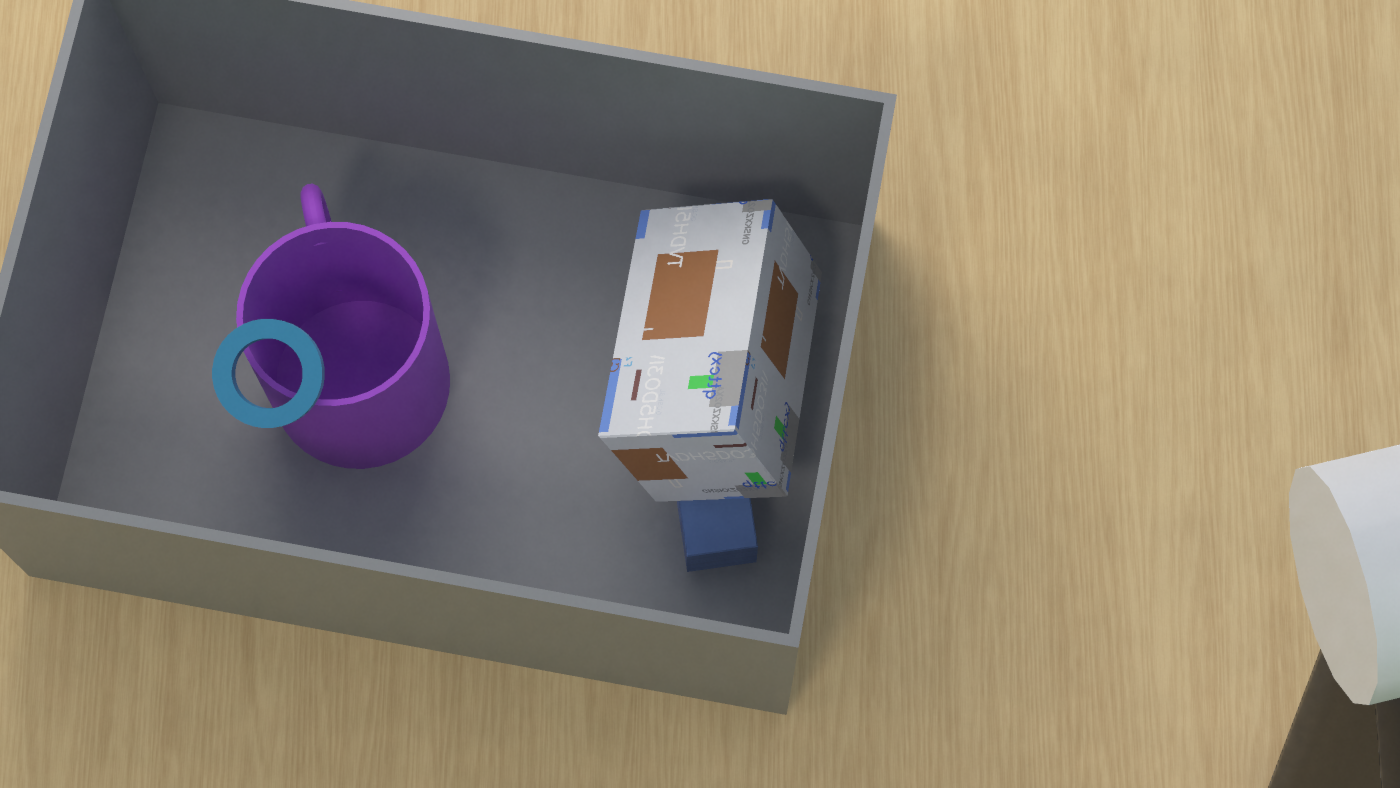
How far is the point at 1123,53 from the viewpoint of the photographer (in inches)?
58.79

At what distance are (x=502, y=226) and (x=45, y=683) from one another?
1.055 ft

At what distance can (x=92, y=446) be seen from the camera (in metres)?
1.43

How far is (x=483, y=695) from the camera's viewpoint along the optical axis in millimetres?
1399

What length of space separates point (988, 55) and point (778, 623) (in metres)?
0.32

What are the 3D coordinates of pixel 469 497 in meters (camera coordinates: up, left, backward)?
(-0.051, 0.115, -1.423)

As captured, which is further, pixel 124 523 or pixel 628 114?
pixel 628 114

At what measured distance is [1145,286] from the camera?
1.46 metres

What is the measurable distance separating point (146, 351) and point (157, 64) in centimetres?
14.4

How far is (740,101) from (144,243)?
333 millimetres

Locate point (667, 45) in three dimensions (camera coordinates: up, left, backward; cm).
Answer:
(18.2, 1.7, -149.4)

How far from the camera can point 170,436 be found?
1432 mm

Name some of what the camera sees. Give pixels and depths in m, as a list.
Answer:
- box [712, 352]: 1.334 m

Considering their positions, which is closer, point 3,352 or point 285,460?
point 3,352

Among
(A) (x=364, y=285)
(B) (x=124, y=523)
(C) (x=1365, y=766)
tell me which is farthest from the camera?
(A) (x=364, y=285)

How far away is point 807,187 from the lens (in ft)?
4.68

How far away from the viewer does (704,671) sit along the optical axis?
1326mm

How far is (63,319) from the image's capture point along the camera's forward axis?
54.19 inches
